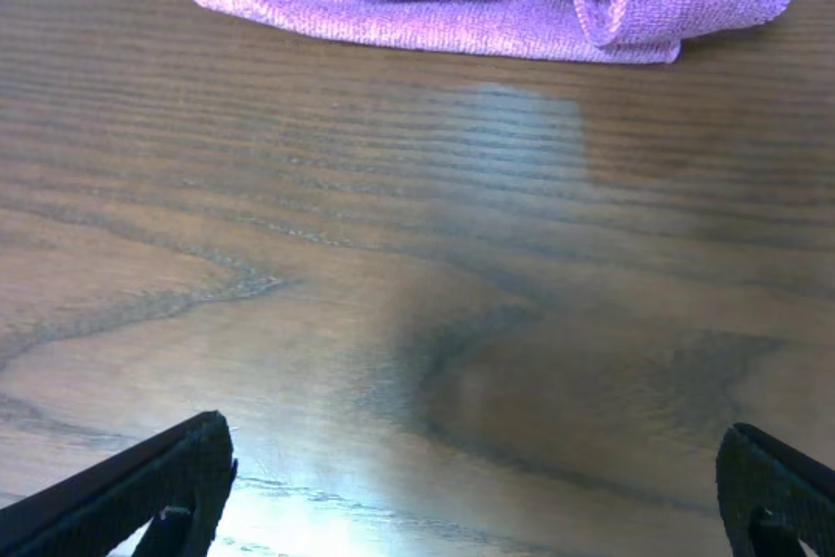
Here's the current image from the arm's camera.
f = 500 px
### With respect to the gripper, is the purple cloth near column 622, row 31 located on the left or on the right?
Right

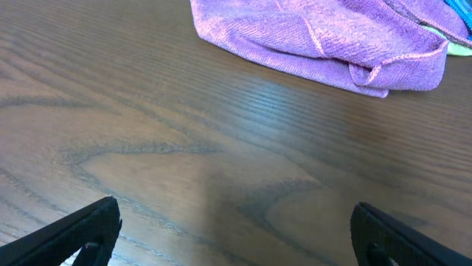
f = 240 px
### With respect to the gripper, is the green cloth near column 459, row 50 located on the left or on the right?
Right

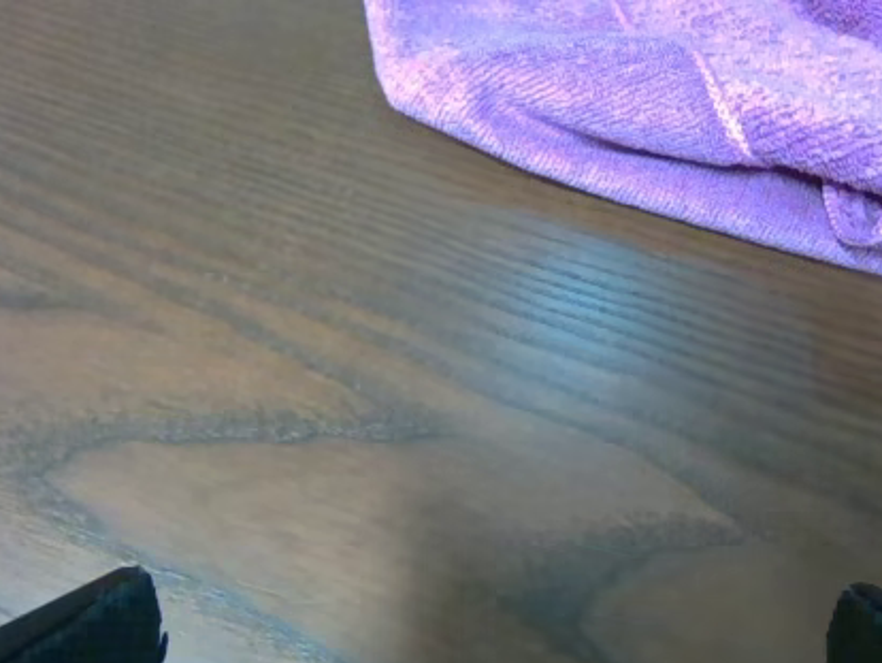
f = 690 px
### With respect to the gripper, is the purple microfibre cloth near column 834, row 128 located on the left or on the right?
Right

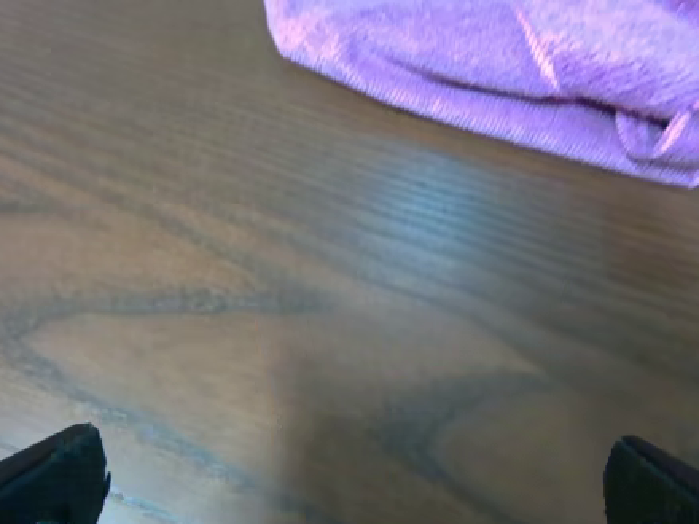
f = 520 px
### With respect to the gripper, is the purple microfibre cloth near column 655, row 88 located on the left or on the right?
Right

